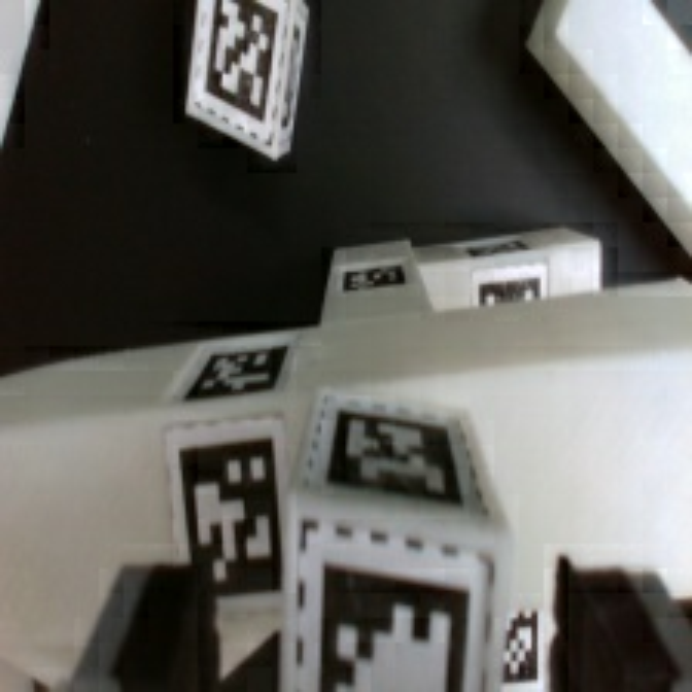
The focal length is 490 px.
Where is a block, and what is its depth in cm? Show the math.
Pixel: (396, 557)
Opposite edges: (287, 541), (509, 551)
Apparent size = √((509 - 287)² + (551 - 541)²) = 222 px
Actual size ≈ 3.0 cm
Distance from the camera = focal length × actual size / apparent size = 490 × 3.0 / 222 = 6.6 cm
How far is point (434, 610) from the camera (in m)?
0.066
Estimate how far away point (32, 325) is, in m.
0.203
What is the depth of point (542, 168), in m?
0.192
